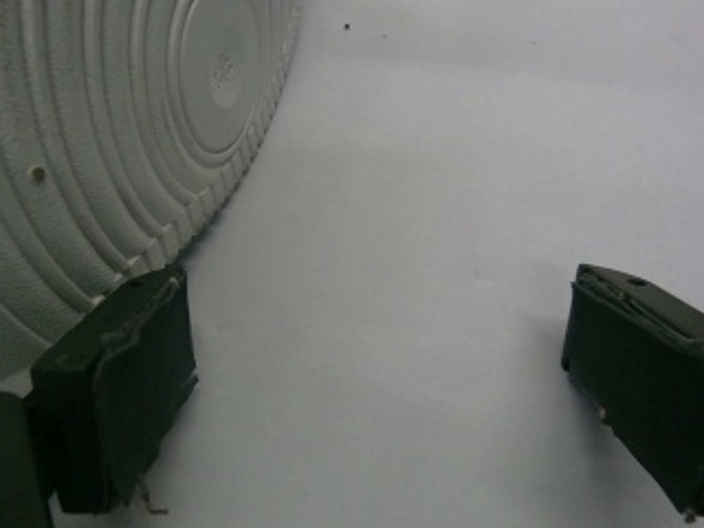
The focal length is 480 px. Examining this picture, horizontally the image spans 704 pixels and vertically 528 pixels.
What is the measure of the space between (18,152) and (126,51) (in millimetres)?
25

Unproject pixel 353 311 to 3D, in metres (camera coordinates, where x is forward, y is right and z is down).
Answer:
(0.111, 0.000, 0.011)

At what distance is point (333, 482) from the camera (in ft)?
0.31

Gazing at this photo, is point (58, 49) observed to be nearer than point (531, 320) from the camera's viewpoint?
Yes

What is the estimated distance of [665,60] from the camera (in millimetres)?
153

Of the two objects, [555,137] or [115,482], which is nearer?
[115,482]

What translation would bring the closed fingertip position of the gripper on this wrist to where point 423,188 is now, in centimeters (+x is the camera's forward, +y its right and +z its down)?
(1.6, 1.4, -2.7)

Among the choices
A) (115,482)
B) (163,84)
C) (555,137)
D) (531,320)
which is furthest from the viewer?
(555,137)

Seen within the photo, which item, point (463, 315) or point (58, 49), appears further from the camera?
point (463, 315)

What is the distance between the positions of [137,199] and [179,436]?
4.7cm

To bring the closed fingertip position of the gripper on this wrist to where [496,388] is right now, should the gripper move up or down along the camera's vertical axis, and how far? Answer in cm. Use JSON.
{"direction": "down", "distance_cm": 2.0}

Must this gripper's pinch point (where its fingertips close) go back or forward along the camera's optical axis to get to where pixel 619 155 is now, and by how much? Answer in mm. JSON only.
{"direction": "forward", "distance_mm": 22}

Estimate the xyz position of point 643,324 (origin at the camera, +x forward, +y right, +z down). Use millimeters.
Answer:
(71, 42, 9)

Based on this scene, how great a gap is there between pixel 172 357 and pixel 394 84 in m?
0.11

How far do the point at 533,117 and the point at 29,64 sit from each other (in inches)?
4.95

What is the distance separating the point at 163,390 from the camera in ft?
0.24

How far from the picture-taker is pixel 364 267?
11.7 cm

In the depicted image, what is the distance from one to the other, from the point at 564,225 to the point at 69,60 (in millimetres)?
111

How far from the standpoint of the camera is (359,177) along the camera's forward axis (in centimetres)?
13.0

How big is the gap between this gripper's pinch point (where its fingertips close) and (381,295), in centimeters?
0.2

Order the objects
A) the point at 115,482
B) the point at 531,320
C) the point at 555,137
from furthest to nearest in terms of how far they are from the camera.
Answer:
the point at 555,137, the point at 531,320, the point at 115,482

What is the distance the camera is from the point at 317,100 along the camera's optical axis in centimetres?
14.5

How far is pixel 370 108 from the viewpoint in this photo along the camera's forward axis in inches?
5.63

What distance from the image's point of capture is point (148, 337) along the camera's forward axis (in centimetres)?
6.8

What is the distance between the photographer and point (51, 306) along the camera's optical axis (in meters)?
0.07

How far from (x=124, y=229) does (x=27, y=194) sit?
21 mm

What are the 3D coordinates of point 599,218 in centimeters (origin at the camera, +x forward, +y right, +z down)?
(12.4, 6.3, -1.2)
